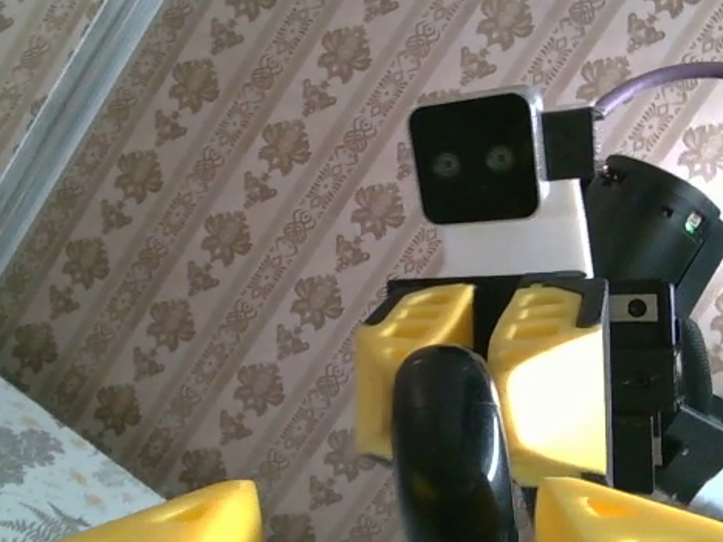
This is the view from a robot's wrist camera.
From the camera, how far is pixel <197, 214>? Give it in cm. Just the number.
77.3
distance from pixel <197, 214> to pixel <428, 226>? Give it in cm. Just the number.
29.2
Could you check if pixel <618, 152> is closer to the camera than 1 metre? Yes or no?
yes
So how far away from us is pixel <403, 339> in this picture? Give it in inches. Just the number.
6.0
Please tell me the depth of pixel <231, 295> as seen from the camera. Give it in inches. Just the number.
30.3
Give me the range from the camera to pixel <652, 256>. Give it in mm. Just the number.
251
